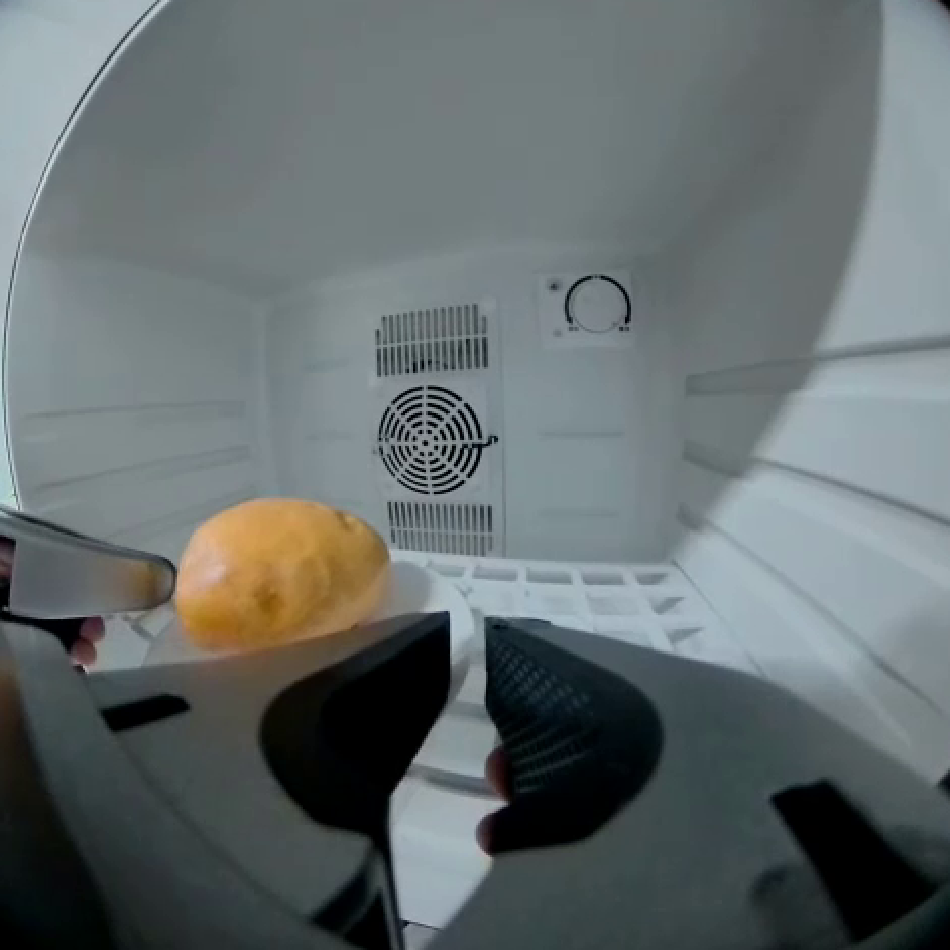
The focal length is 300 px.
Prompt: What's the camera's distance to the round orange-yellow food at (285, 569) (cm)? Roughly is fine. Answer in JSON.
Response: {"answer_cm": 9}

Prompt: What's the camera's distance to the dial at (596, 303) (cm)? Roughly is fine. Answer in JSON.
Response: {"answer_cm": 18}

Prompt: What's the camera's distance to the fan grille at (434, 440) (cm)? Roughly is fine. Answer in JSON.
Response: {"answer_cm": 21}

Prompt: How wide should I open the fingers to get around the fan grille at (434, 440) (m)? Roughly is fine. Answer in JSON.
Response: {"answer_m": 0.08}

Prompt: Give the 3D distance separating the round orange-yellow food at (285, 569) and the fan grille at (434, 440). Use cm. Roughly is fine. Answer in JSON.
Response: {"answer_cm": 14}

